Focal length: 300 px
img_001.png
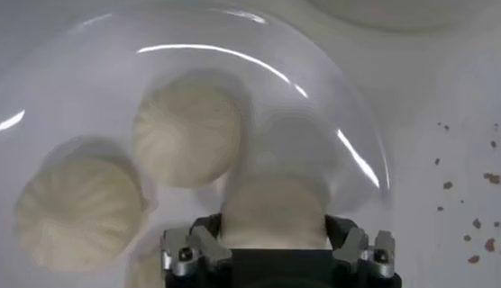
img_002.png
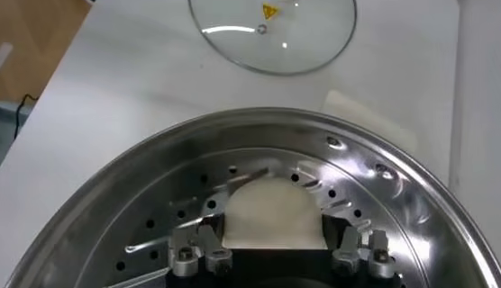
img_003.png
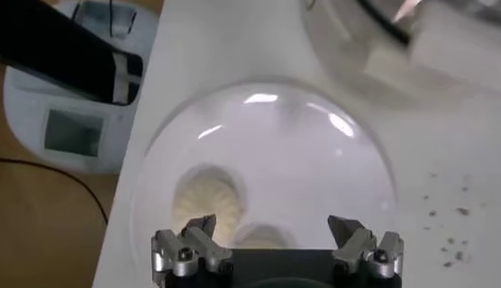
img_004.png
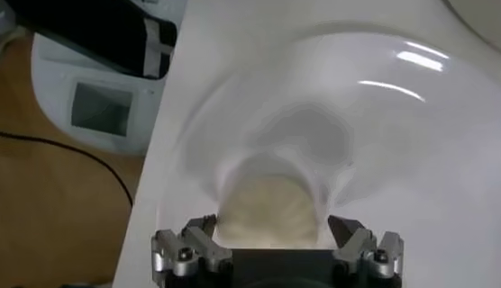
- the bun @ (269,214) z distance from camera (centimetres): 23.0
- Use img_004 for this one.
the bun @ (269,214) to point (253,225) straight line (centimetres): 1.5
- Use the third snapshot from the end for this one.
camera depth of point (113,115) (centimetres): 40.7
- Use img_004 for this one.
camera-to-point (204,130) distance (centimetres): 24.4
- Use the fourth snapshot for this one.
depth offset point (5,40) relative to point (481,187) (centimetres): 87.3
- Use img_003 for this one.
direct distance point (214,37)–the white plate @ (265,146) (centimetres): 17.0
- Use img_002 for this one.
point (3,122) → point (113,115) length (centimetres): 78.8
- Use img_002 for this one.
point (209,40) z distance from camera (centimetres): 45.8
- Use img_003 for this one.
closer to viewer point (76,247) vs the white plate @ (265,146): white plate @ (265,146)
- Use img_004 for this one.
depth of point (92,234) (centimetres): 104.1
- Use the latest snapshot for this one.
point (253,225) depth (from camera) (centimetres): 22.8
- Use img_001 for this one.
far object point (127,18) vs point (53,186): point (127,18)
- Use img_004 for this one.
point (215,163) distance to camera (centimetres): 25.0
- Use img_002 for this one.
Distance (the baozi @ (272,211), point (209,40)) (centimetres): 32.2
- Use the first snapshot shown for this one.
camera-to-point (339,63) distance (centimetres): 25.5
